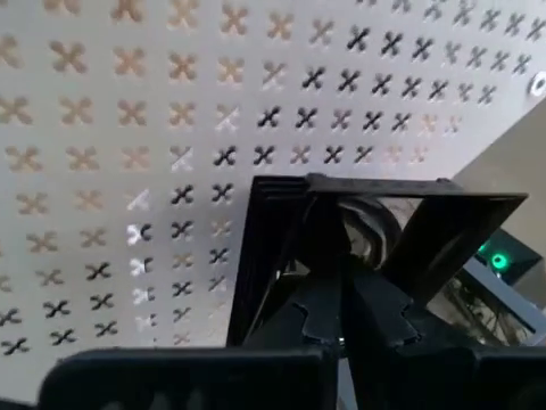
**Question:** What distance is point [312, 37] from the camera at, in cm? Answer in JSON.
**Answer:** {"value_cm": 9.0}

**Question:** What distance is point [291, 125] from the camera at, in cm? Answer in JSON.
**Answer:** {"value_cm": 10.2}

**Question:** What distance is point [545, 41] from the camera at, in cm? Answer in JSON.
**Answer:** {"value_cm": 11.4}

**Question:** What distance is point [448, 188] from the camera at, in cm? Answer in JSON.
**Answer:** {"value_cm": 11.8}

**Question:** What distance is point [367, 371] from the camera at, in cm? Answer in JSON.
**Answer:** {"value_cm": 7.1}

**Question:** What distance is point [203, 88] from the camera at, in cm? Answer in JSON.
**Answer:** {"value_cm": 8.9}

